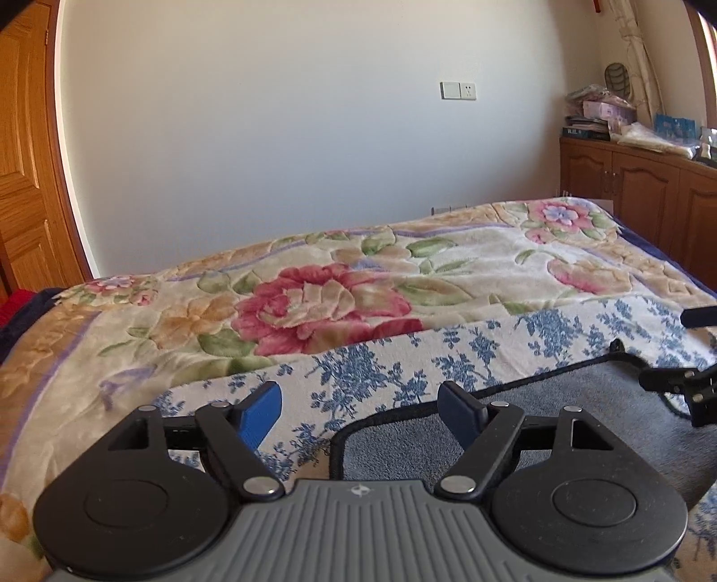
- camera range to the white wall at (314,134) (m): 1.155
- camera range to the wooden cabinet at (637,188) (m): 0.875
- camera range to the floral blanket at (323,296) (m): 0.474
